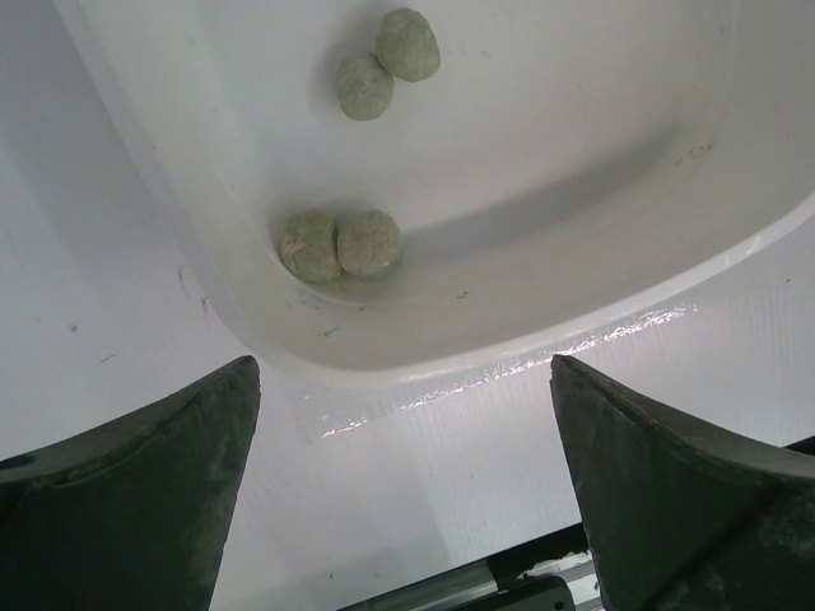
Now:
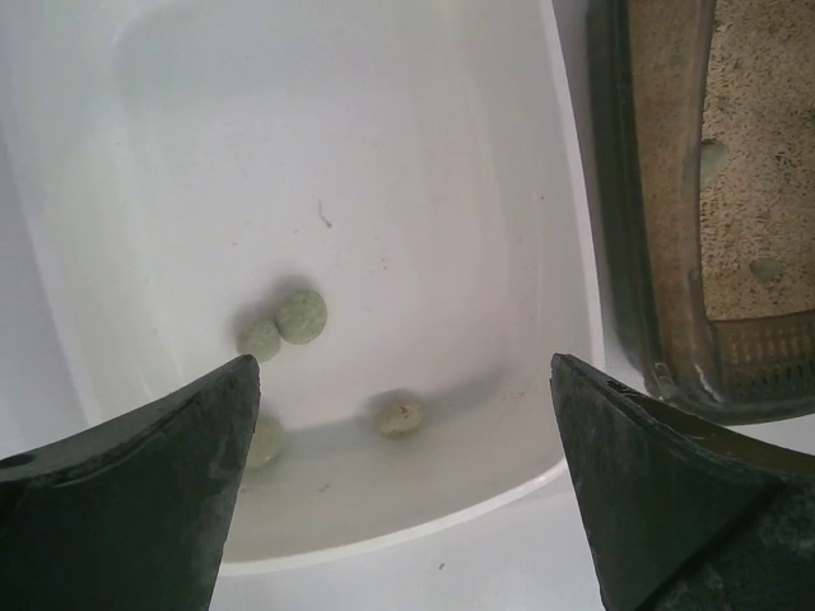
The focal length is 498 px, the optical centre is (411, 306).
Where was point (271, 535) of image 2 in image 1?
[414, 339]
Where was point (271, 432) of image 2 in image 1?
[388, 230]
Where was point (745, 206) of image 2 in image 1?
out of view
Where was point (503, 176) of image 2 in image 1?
out of view
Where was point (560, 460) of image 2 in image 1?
[808, 197]
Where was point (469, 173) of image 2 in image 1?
out of view
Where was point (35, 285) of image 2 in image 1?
[59, 65]
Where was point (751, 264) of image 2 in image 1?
out of view
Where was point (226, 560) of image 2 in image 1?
[365, 366]
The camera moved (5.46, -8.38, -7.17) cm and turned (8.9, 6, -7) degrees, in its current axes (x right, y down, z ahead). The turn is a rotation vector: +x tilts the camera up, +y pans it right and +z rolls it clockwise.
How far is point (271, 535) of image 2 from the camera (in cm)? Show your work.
In image 1: (414, 339)
Lens distortion: small
Corrected for the turn = (414, 339) rotated by (-8.9, -6, 7) degrees = (352, 415)
Disparity in y = 415 - 535 = -120 px
Pixels from centre = 415 - 306 = 109 px
Depth = (focal length · move down - pixels from centre · move ahead) / disparity = (498 · (-8.38) - 109 · (-7.17)) / (-120) = (-4173.24 - (-781.53)) / (-120) = -3391.71 / (-120) = 28.3 cm
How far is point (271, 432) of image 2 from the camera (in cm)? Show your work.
In image 1: (388, 230)
Lens distortion: small
Corrected for the turn = (388, 230) rotated by (-8.9, -6, 7) degrees = (341, 302)
Disparity in y = 302 - 432 = -130 px
Pixels from centre = 302 - 306 = -4 px
Depth = (focal length · move down - pixels from centre · move ahead) / disparity = (498 · (-8.38) - (-4) · (-7.17)) / (-130) = (-4173.24 - 28.68) / (-130) = -4201.92 / (-130) = 32.3 cm
